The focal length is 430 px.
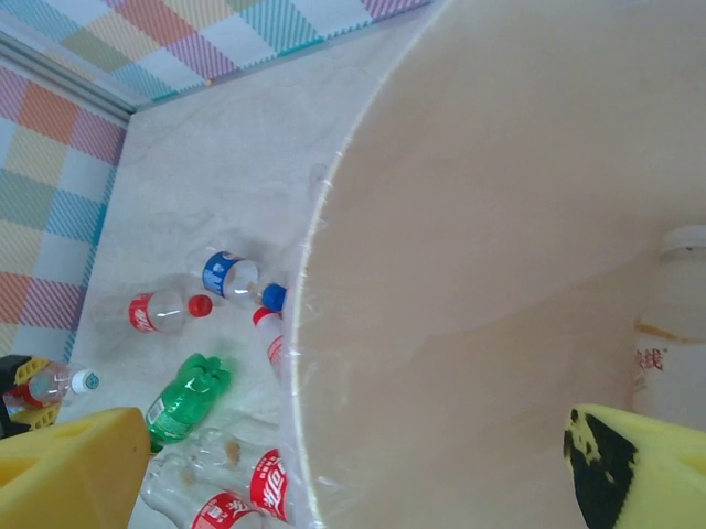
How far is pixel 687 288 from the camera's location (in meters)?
0.29

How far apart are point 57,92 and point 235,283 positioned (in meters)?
0.62

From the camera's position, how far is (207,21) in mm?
639

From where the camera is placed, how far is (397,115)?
0.15 m

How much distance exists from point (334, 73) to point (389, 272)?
19.68 inches

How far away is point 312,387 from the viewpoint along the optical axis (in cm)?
13.9

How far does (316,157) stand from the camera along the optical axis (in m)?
0.57

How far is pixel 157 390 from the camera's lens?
2.079 feet

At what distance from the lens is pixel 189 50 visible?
2.327 ft

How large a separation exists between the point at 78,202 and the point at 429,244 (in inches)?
34.82

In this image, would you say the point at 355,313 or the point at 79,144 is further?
the point at 79,144

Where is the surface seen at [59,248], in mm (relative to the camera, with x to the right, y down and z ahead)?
(-553, -34, 823)

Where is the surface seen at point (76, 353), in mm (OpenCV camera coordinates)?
(-492, 158, 781)

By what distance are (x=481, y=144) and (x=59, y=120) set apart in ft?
2.99

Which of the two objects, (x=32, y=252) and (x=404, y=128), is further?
(x=32, y=252)

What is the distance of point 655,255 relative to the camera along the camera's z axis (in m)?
0.31

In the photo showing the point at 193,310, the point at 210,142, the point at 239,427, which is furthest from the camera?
the point at 210,142
